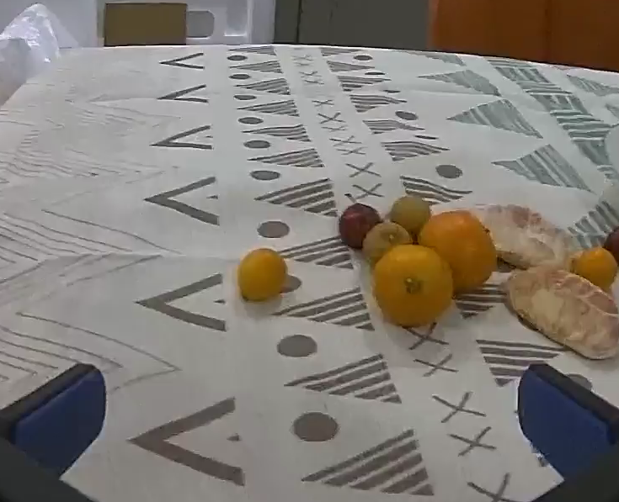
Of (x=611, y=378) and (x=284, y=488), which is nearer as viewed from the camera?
(x=284, y=488)

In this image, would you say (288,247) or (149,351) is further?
(288,247)

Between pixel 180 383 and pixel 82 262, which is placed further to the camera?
pixel 82 262

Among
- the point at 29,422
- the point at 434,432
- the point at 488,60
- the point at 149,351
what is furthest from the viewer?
the point at 488,60

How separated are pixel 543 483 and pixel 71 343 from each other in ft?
0.711

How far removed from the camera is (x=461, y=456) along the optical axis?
0.244 metres

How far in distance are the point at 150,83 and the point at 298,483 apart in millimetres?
406

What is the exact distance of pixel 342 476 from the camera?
23.5 centimetres

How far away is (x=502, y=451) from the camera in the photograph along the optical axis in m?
0.244

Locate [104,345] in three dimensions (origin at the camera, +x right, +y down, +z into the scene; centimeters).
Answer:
(-9.5, 4.4, 27.6)

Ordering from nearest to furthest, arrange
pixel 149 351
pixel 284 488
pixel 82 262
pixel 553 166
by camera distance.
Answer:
pixel 284 488, pixel 149 351, pixel 82 262, pixel 553 166

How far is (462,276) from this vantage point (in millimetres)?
316

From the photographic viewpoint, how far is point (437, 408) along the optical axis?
0.868ft

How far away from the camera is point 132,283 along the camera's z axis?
315 millimetres

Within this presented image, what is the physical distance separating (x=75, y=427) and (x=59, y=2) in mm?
1863

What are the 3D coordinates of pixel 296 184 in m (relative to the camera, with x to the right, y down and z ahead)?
(-0.008, -0.042, 0.393)

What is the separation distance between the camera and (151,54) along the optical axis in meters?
0.593

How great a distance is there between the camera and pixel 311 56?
60.2 cm

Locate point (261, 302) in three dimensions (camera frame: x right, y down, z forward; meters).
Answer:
(-0.024, 0.026, 0.316)

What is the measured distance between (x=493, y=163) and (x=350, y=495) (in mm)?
292

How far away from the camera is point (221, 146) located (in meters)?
0.431

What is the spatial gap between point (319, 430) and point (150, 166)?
0.230m

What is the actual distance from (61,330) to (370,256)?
164 millimetres
